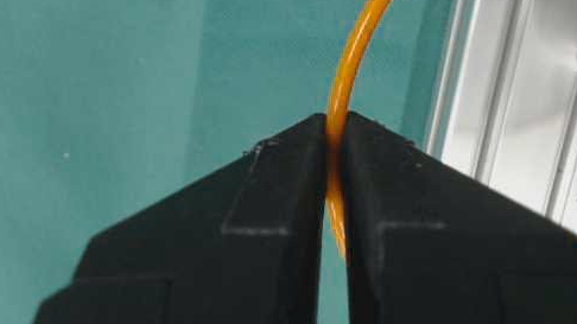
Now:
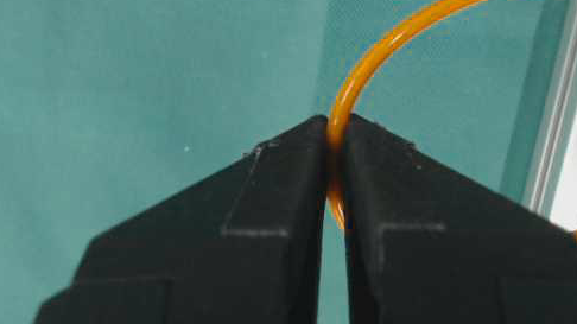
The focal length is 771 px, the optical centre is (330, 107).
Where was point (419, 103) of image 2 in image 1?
[302, 110]
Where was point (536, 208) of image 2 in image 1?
hidden
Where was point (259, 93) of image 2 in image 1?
[137, 99]
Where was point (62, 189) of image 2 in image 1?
out of view
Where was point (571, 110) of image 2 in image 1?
[447, 118]
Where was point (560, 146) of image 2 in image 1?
[438, 154]
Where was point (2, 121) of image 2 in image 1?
out of view
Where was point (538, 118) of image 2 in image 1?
[423, 125]
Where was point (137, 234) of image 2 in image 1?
on the gripper
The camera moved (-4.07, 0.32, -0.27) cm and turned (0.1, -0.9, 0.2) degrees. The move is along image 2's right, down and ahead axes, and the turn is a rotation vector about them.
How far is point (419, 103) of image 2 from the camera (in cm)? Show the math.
In image 1: (302, 110)
Lens distortion: small
Corrected for the turn = (302, 110) rotated by (-0.1, 0.9, -0.2) degrees = (314, 111)
Disparity in x = 314 - 419 = -105 px
Pixels from centre = 314 - 330 = -16 px
Depth = (focal length × move right - pixels from centre × move ahead) / disparity = (771 × (-4.07) - (-16) × (-0.27)) / (-105) = (-3137.97 - 4.32) / (-105) = -3142.29 / (-105) = 29.9 cm
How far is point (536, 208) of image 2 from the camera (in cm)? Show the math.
In image 1: hidden, so can't triangulate
Estimated depth ≈ 30.0 cm
